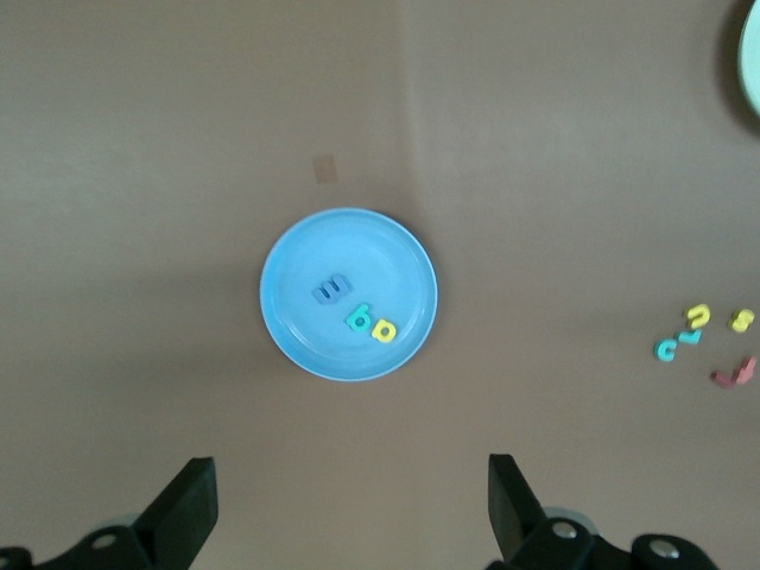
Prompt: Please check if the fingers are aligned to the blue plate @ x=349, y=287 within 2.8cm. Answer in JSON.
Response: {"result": false}

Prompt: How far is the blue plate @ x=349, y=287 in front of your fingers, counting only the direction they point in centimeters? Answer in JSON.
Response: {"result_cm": 37.5}

